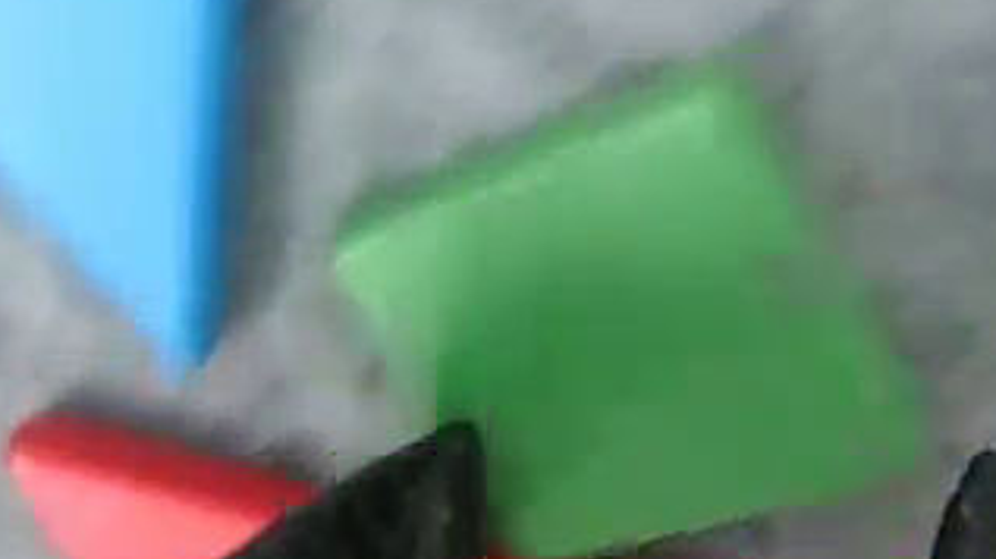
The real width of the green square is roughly 3.1 centimetres.
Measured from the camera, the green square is 10.6 centimetres away.
